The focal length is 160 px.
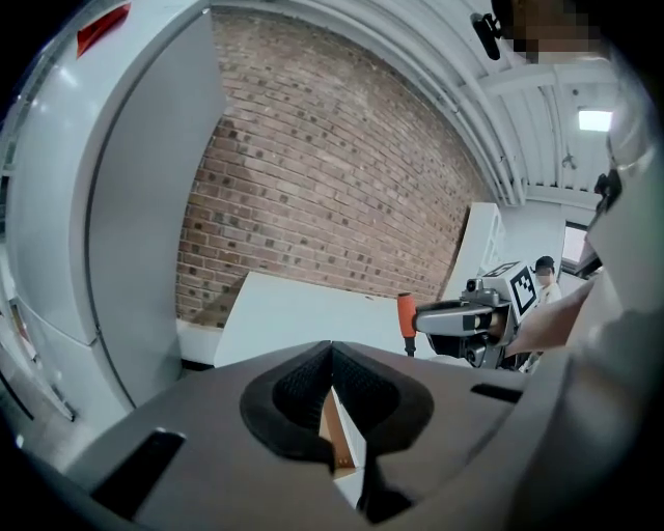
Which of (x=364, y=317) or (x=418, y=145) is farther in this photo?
(x=418, y=145)

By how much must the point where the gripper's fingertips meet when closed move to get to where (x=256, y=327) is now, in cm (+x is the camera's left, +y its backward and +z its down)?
(21.4, -28.9, 11.9)

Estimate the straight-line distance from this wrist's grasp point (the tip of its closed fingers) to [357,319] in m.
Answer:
0.603

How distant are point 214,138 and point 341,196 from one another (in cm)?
74.5

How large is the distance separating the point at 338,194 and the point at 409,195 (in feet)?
1.875

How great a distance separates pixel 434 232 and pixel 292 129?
132.3 cm

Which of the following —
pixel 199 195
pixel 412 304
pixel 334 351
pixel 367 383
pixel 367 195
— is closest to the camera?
pixel 367 383

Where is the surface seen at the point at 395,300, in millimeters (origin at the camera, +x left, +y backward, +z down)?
(-553, -1255, 293)

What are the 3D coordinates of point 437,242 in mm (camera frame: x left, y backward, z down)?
(-983, -1274, -218)

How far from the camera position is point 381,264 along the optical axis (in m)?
1.087

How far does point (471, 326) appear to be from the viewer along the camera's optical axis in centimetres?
14.4

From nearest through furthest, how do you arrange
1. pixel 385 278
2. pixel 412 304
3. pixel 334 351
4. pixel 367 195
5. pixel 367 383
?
pixel 367 383, pixel 334 351, pixel 412 304, pixel 367 195, pixel 385 278

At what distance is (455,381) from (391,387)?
2.6cm

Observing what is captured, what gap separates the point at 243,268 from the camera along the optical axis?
30.00 inches

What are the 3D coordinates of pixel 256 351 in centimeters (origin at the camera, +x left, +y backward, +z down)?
(17.0, -31.7, 19.8)

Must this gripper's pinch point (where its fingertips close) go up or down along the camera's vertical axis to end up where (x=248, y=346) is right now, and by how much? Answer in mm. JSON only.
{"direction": "down", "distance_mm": 136}

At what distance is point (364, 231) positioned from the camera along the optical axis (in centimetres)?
96.6

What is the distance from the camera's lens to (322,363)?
92 mm

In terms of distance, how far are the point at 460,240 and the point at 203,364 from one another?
8.248ft

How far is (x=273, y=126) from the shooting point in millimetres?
618

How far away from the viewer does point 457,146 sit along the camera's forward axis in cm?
109.9

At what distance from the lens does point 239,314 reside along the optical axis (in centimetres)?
41.5

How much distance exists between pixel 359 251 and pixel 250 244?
642 mm

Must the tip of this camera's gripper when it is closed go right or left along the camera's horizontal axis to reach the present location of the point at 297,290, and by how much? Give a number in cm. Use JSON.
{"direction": "left", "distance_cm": 17.3}

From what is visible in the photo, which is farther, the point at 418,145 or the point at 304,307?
the point at 418,145

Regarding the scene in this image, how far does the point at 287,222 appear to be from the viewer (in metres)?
0.787

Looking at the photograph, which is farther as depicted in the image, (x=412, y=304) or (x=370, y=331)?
(x=370, y=331)
